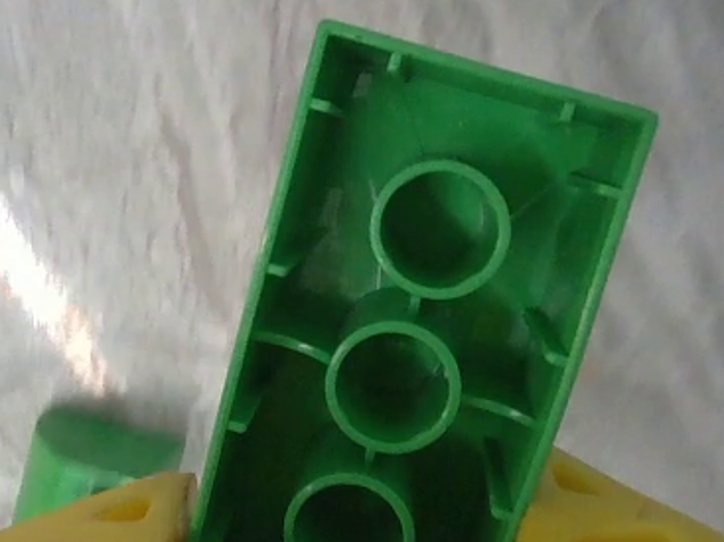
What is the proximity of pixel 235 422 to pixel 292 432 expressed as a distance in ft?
0.045

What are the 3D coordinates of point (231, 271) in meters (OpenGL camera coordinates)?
(-0.028, 0.000, -0.167)

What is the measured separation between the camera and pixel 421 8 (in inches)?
6.40

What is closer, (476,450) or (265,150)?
(476,450)

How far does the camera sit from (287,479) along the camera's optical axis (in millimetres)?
87

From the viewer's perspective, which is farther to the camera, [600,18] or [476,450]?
[600,18]

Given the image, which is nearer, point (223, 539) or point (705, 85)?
point (223, 539)

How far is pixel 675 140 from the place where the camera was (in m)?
0.163

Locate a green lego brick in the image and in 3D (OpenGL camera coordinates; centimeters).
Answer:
(425,332), at (0.6, -0.6, -7.3)

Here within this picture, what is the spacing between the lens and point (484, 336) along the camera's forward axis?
0.084 metres

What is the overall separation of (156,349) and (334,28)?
115 mm

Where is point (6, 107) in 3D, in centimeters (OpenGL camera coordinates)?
(-8.0, 3.7, -16.6)

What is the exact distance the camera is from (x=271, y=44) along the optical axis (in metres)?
0.164

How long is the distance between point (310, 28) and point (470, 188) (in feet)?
0.320

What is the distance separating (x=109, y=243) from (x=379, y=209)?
112mm

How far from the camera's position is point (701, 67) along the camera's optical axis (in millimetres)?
162

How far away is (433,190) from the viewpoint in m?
0.080

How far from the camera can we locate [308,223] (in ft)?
0.270
